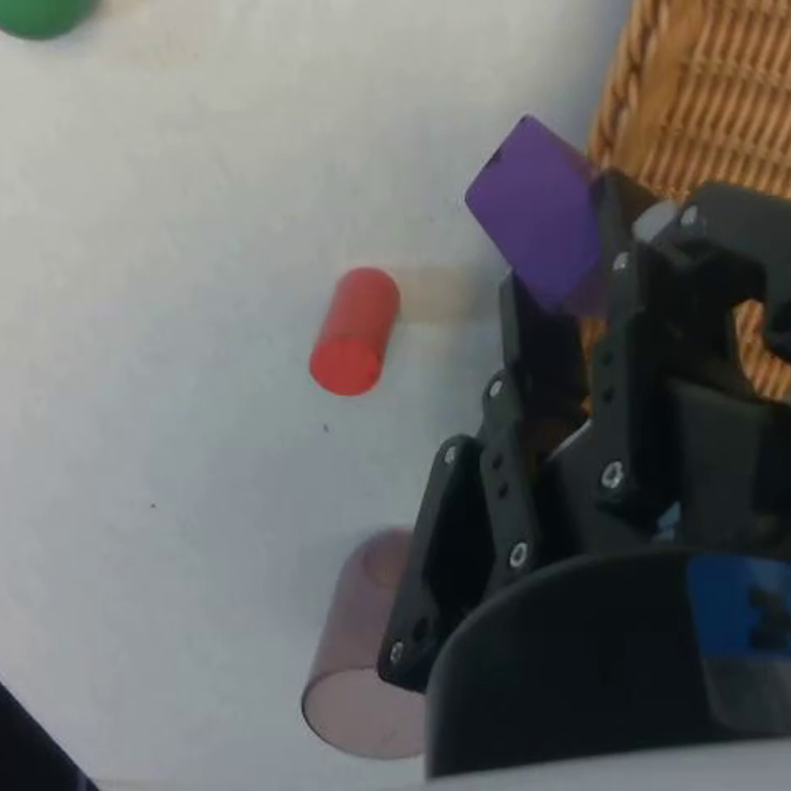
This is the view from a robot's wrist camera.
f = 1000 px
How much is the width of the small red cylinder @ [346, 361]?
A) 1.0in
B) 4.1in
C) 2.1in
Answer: A
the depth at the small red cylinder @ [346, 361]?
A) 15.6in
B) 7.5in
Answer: A
